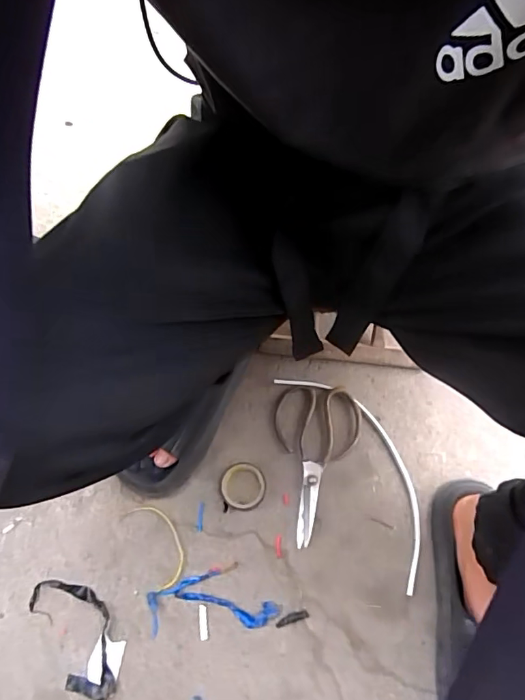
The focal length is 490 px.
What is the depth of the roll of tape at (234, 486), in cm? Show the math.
Edges: (242, 462), (242, 511)
Real size parallel to the image plane ≈ 6.4 cm
Apparent size = 511 − 462 = 49 px
Depth = focal length × real size ÷ apparent size = 490 × 6.4 ÷ 49 = 64.0 cm
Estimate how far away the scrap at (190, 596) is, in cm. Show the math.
Edges: (150, 614), (279, 606)
Real size parallel to the image plane ≈ 15.2 cm
Apparent size = √((279 − 150)² + (614 − 606)²) = 129 px
Depth = focal length × real size ÷ apparent size = 490 × 15.2 ÷ 129 = 57.7 cm
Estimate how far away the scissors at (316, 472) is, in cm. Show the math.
Edges: (300, 381), (300, 549)
Real size parallel to the image plane ≈ 22.2 cm
Apparent size = 549 − 381 = 168 px
Depth = focal length × real size ÷ apparent size = 490 × 22.2 ÷ 168 = 64.8 cm
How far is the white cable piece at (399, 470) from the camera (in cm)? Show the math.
Edges: (277, 378), (413, 594)
Real size parallel to the image plane ≈ 33.7 cm
Apparent size = √((413 − 277)² + (594 − 378)²) = 255 px
Depth = focal length × real size ÷ apparent size = 490 × 33.7 ÷ 255 = 64.8 cm
